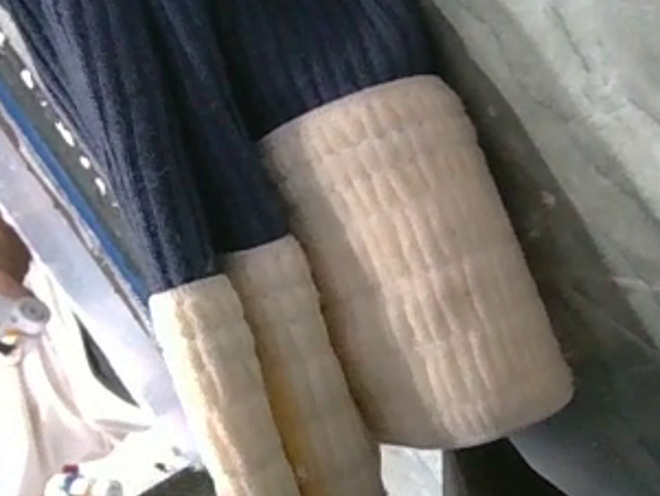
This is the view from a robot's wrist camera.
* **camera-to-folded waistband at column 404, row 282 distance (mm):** 88
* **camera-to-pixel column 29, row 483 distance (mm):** 1138
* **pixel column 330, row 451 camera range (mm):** 91
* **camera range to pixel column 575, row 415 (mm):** 117
